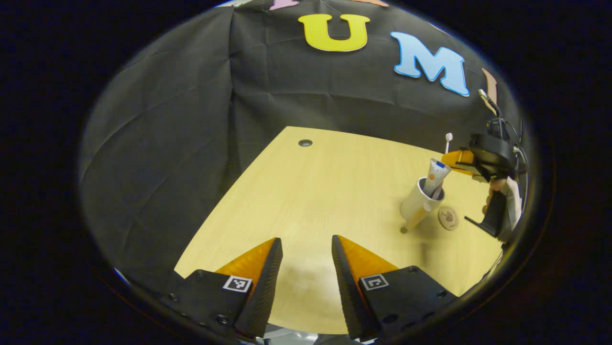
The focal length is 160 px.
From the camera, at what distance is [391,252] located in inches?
10.09

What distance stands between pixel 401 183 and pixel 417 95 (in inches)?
18.02

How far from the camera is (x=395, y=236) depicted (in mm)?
287

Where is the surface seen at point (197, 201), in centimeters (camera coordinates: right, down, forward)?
(-58.9, 16.2, 66.6)

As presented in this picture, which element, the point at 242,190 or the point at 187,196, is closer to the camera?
the point at 242,190

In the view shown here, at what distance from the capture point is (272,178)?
462mm

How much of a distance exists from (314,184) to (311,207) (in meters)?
0.09

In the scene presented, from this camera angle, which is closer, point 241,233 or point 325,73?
point 241,233

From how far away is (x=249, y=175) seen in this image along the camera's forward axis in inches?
18.53

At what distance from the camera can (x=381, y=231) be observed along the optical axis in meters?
0.30

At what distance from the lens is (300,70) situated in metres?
0.54

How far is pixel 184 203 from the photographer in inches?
22.70

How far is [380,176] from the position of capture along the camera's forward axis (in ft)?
1.49

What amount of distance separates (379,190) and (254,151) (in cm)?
80.3

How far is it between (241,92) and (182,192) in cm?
67.6

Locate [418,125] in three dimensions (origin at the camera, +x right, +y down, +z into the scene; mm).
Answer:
(521, -265, 534)

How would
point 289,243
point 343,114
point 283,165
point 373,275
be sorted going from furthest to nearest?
point 343,114 → point 283,165 → point 289,243 → point 373,275
